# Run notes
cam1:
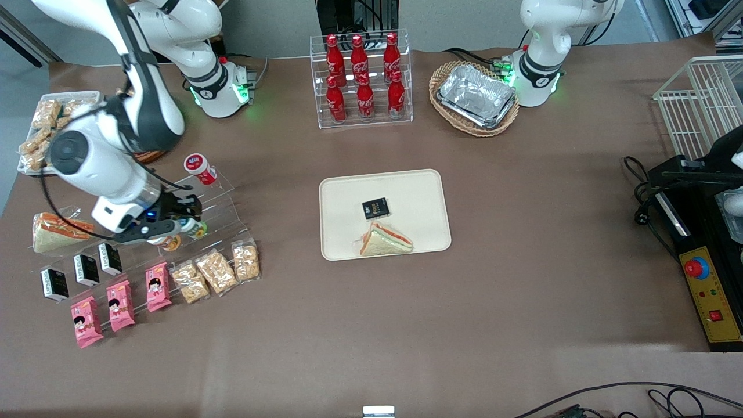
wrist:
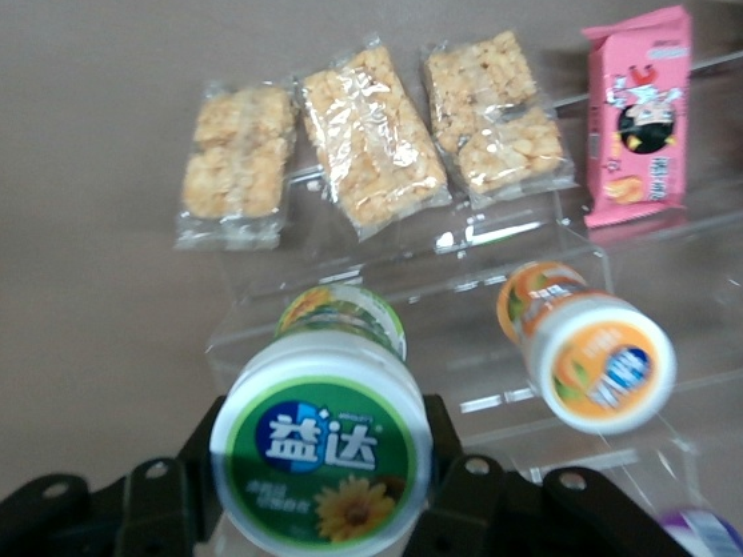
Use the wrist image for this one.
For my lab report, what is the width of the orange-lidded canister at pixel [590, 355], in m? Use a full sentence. The true width of the orange-lidded canister at pixel [590, 355] is 0.052m.
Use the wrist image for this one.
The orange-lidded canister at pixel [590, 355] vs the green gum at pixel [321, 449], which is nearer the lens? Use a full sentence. Of the orange-lidded canister at pixel [590, 355] and the green gum at pixel [321, 449], the shallower in depth is the green gum.
